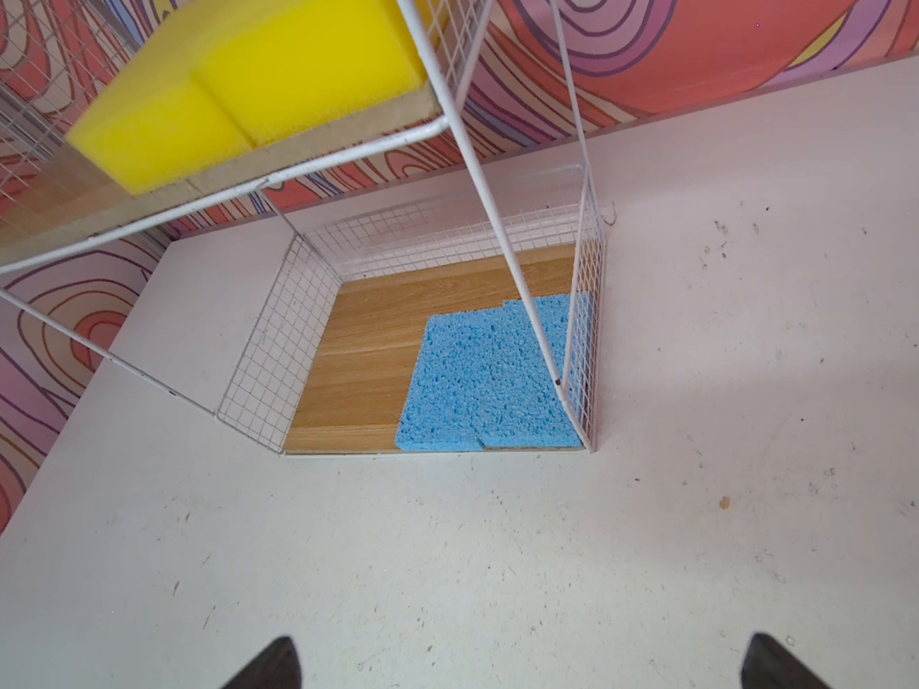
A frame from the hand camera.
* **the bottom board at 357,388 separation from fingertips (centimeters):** 38.2
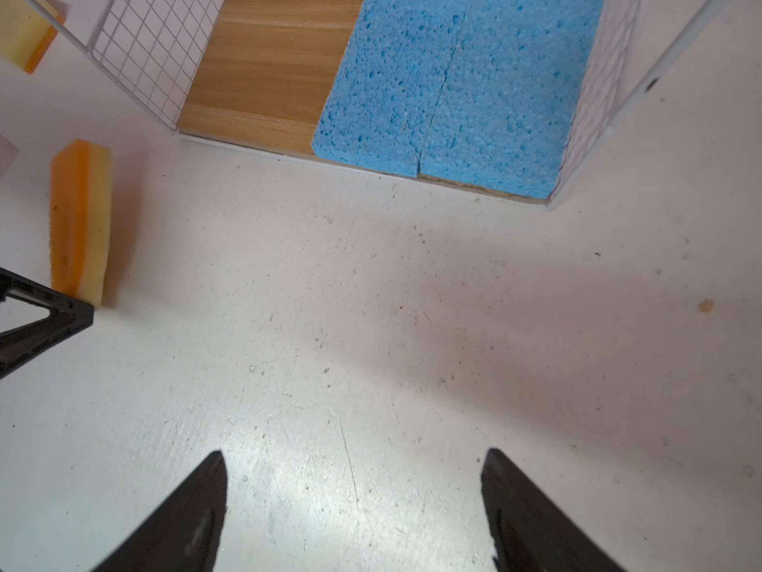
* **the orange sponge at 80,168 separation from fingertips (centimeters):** 28.1
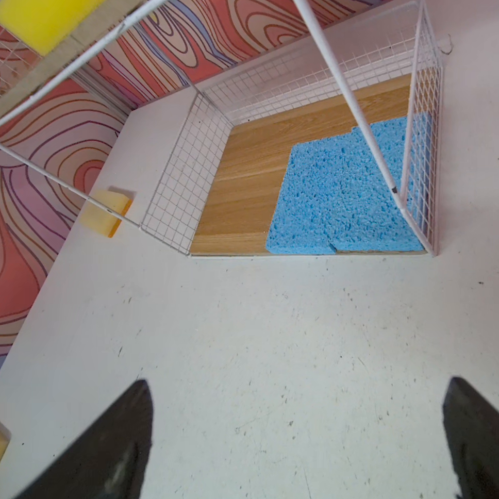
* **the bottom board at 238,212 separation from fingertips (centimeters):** 33.3
